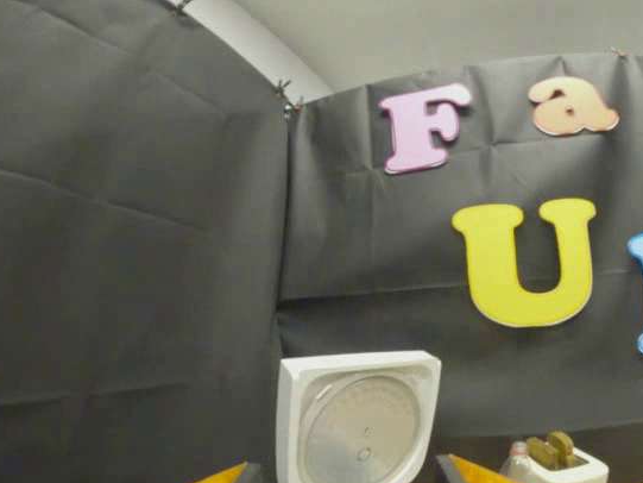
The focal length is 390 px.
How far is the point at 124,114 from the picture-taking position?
0.743 metres

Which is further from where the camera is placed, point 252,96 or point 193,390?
point 252,96

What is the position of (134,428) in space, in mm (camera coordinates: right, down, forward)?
(-381, 400, 599)

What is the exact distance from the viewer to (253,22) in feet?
8.584

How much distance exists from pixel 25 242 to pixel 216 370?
55.4cm

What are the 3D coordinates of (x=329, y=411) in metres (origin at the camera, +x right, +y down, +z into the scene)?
(0.008, 0.230, 0.414)

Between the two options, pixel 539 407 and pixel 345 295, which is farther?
pixel 345 295

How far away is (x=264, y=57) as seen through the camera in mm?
2657

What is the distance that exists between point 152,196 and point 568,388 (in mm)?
1044

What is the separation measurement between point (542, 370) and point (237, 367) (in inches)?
29.12

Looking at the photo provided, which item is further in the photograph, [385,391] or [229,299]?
[229,299]

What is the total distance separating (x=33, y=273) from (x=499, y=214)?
100.1cm

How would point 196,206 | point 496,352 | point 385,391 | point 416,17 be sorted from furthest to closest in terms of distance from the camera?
1. point 416,17
2. point 196,206
3. point 496,352
4. point 385,391

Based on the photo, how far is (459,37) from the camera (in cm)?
239.8

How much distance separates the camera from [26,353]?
0.463 metres

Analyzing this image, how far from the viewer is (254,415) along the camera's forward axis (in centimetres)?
89.1

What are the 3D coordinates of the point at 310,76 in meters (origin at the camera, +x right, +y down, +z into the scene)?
(-0.122, -1.749, 3.235)

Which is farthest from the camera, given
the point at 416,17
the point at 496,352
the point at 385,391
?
the point at 416,17

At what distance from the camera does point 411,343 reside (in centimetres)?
86.7

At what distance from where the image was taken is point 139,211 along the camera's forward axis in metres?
0.757

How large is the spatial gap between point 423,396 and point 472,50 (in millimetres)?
2986

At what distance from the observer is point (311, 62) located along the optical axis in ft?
10.294

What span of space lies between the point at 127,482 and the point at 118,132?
82.2 cm
